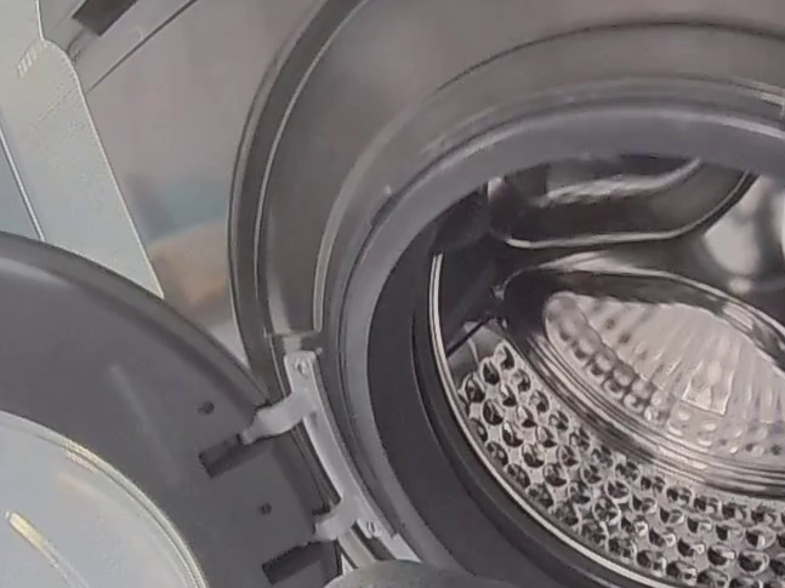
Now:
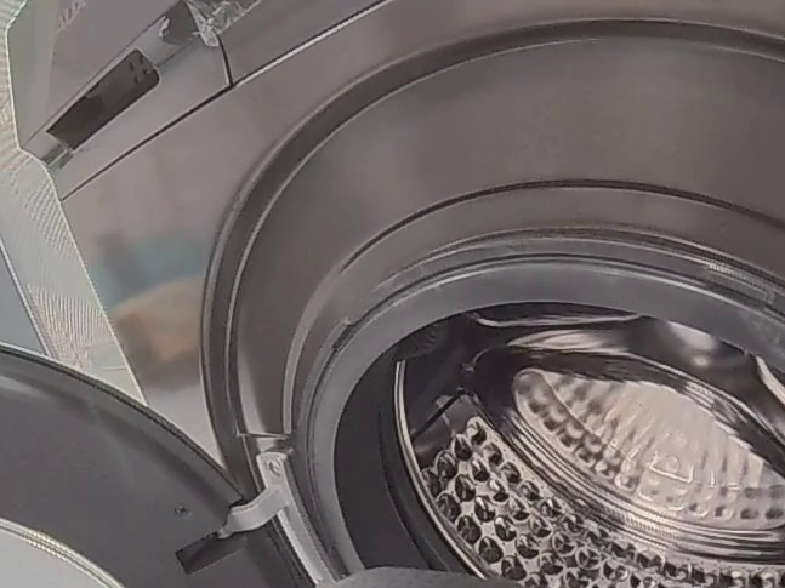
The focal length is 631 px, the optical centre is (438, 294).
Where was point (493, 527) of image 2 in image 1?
[520, 454]
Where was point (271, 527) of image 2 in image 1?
[296, 434]
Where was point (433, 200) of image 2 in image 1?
[485, 51]
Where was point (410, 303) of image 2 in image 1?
[458, 166]
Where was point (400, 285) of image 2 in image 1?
[447, 146]
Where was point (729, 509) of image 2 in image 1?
[760, 445]
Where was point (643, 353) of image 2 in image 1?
[682, 272]
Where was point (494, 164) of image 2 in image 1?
[553, 5]
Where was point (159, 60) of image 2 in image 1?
out of view
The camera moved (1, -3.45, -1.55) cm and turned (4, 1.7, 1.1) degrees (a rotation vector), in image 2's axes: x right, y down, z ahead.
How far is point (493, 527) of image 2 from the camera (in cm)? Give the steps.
Same point in image 1: (520, 454)
Lens distortion: too large to triangulate
Estimated depth ~ 45.4 cm
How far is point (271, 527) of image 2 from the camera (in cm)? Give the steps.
Same point in image 1: (296, 434)
Lens distortion: too large to triangulate
Estimated depth ~ 36.1 cm
